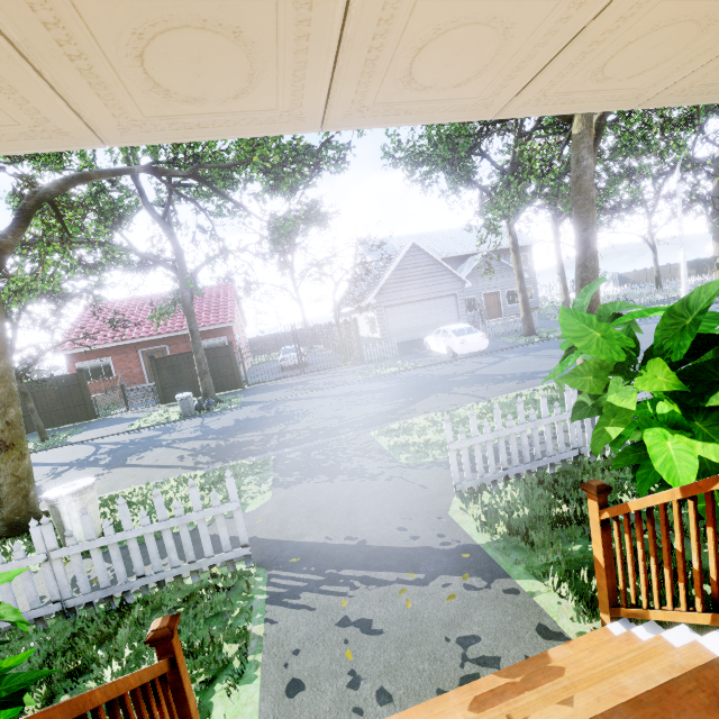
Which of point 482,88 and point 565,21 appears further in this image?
point 482,88

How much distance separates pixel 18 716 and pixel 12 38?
4.58 metres

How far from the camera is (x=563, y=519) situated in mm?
3951

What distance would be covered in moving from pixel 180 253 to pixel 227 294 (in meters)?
10.6

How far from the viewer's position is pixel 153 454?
10.3 metres

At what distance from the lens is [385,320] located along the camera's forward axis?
22.4m

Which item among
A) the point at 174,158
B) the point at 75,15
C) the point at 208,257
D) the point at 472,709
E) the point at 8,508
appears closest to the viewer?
the point at 75,15

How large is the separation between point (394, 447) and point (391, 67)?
21.8 ft

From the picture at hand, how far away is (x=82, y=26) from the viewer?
1.05 meters

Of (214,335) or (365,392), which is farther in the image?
(214,335)

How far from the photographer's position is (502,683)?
7.63ft

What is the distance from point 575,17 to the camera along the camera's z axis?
4.50ft

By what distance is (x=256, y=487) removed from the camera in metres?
6.67

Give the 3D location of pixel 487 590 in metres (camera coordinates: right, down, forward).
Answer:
(1.15, 2.09, 3.25)

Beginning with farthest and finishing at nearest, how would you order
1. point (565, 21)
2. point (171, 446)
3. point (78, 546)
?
point (171, 446) → point (78, 546) → point (565, 21)

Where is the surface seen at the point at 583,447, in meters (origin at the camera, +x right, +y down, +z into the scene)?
(3.28, 1.29, 5.27)

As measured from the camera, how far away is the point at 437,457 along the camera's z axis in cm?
634

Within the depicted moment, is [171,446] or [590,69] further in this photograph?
[171,446]

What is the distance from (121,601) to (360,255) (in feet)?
110

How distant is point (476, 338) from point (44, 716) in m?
17.1

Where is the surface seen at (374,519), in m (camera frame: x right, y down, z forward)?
(0.20, 2.16, 4.85)

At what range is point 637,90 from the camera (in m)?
2.03

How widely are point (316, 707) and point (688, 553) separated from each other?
3.43m
